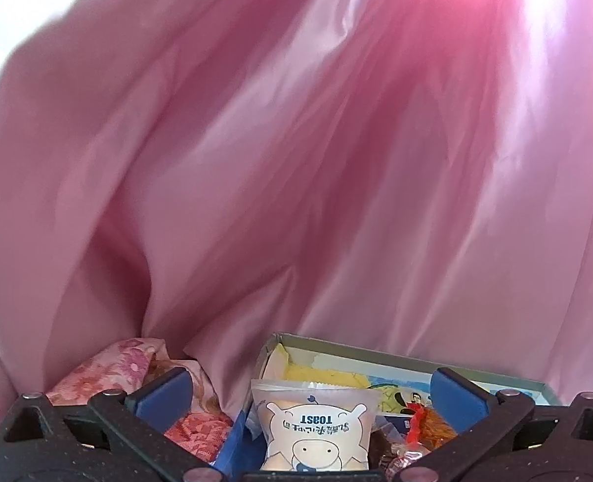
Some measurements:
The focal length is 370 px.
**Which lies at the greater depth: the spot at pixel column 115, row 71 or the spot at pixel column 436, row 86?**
the spot at pixel column 436, row 86

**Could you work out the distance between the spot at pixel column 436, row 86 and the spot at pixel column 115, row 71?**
37.1 centimetres

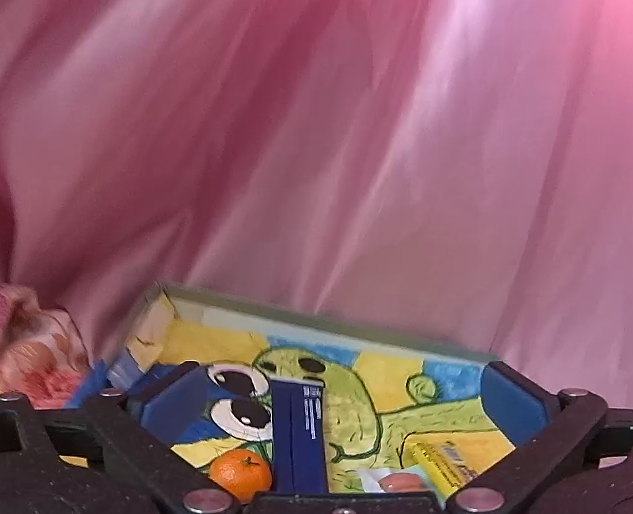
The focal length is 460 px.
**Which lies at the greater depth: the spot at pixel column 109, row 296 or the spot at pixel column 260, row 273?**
the spot at pixel column 260, row 273

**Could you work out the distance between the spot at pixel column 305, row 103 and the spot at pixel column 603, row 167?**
32.0 centimetres

